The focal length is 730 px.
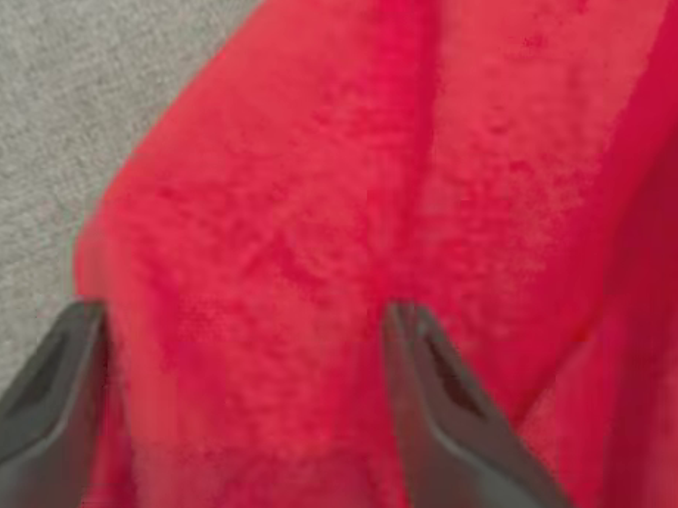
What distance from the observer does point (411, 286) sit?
10.4cm

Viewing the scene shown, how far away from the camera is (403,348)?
9.3cm

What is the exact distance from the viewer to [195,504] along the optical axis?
3.69 inches

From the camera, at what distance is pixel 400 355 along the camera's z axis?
0.305 ft

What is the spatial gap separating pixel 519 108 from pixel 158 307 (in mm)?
57

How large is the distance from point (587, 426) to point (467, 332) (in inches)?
0.78

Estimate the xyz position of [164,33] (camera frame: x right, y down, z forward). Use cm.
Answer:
(-3.0, -3.9, 12.3)

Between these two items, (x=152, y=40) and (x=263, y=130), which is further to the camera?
(x=152, y=40)

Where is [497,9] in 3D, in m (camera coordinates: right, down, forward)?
(0.021, -0.034, 0.104)

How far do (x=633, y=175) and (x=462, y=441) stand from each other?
0.051 m

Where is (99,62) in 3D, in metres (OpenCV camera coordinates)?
(-0.041, -0.033, 0.120)

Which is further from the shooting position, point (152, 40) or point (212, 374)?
point (152, 40)

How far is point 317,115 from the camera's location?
10.2 centimetres

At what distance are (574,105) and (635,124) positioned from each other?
0.036 ft

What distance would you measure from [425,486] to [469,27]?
0.062 meters

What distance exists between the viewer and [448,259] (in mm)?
104

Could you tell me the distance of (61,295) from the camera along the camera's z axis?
0.107 meters

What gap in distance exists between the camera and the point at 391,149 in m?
0.104

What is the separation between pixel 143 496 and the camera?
0.092 m

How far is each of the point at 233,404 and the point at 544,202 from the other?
51 mm
